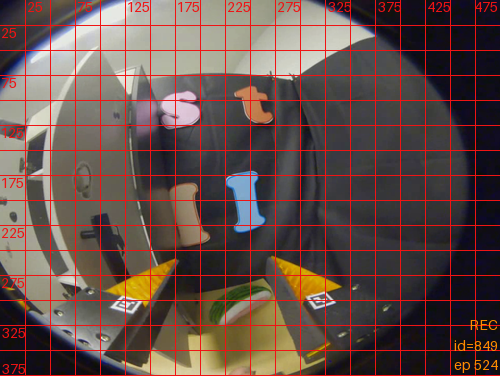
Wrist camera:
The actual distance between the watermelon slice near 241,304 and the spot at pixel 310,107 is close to 121.0 centimeters.
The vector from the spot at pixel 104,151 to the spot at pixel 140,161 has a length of 13.5 centimeters.
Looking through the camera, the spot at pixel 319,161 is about 89.5 centimeters away.
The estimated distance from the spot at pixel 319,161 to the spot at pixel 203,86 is 81.4 centimeters.
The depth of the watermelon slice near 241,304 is 49.5 centimeters.
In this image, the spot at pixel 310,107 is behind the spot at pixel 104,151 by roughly 71.1 centimeters.
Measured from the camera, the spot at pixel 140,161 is 32.8 centimeters away.
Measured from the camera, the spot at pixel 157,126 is 60.0 centimeters away.
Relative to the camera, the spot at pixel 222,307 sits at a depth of 48.1 centimeters.
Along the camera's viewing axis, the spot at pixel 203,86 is 77.6 centimeters out.
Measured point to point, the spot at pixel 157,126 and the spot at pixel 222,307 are 88.5 centimeters apart.
